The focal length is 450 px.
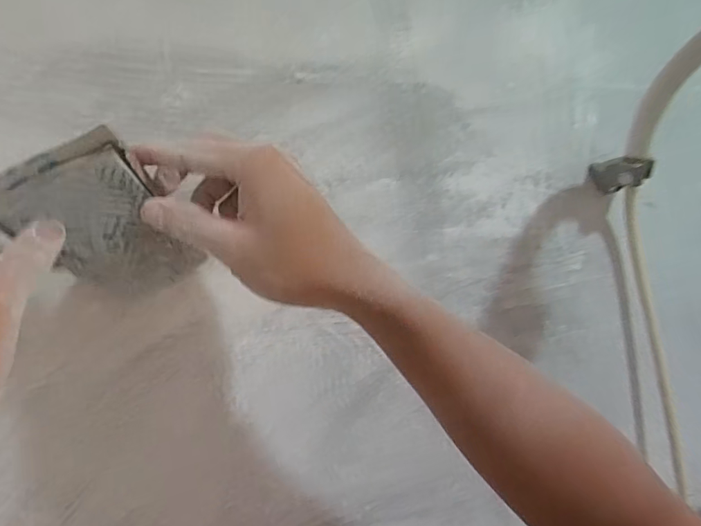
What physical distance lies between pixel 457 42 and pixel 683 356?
0.69 m

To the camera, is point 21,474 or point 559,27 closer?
point 21,474

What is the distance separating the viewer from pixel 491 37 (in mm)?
439

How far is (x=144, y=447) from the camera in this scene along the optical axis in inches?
14.90

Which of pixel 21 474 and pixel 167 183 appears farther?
pixel 21 474

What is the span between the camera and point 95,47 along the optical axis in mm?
351

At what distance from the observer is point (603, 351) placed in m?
0.50

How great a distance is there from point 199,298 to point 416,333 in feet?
0.64

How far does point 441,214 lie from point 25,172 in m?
0.31

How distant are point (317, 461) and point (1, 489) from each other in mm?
228

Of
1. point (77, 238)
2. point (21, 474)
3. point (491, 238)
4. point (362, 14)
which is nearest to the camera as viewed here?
point (77, 238)

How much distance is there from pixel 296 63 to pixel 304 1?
0.05 m

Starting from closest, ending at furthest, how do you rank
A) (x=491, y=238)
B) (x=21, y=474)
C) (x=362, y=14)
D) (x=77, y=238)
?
(x=77, y=238), (x=21, y=474), (x=362, y=14), (x=491, y=238)

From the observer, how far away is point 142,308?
1.214 feet

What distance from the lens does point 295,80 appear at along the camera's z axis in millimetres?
388

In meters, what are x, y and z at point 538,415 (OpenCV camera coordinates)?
(0.115, 0.093, 0.266)

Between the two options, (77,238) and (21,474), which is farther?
(21,474)

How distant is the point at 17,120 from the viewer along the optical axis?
340 mm

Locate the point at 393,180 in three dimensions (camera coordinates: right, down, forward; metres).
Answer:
(0.041, -0.077, 0.421)

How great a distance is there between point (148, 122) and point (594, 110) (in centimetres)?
43.7

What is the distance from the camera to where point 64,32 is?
1.135 feet

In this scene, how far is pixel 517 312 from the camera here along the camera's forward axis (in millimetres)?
460

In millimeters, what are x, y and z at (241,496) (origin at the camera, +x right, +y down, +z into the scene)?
(-90, 196, 391)
